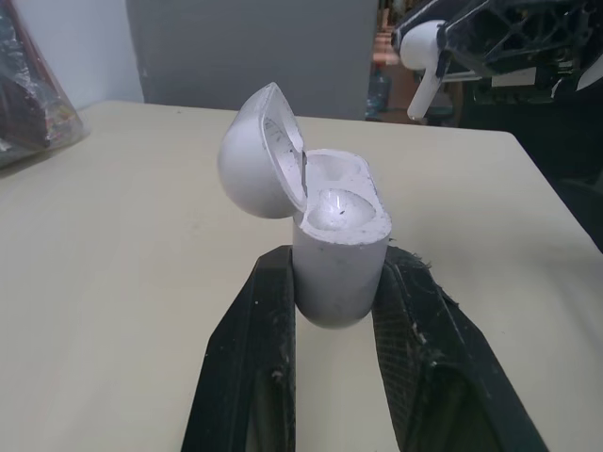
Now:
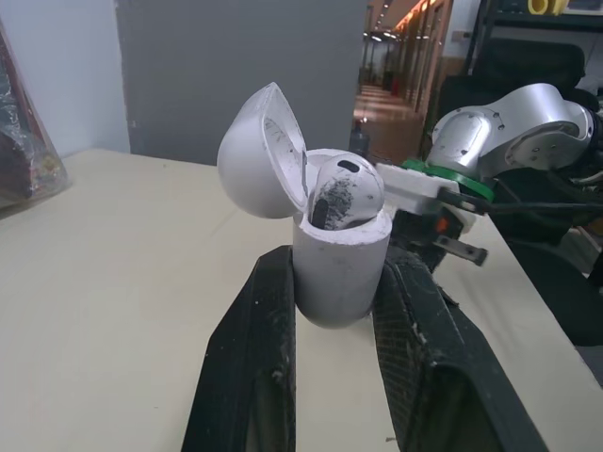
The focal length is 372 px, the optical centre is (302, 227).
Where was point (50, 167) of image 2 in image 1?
[65, 116]
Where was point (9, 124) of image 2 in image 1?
[19, 72]
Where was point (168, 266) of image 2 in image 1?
[185, 207]
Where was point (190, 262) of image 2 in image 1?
[208, 203]
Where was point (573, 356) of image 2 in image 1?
out of view
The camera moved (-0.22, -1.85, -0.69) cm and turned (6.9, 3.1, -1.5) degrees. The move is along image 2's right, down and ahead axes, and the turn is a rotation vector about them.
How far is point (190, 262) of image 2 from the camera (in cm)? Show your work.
Match in image 1: (208, 203)
Lens distortion: small
Without the rotation = (208, 203) rotated by (-6.9, -3.1, 1.5) degrees = (186, 245)
Parallax in y = 245 - 262 = -17 px
Pixels from centre = 245 - 227 = 18 px
Depth = (focal length · move down - pixels from centre · move ahead) / parallax = (372 · (-1.85) - 18 · (-0.69)) / (-17) = (-688.2 - (-12.42)) / (-17) = -675.78 / (-17) = 39.8 cm
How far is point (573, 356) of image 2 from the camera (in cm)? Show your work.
Match in image 1: out of view, so can't triangulate
Depth by eye ≈ 29.5 cm
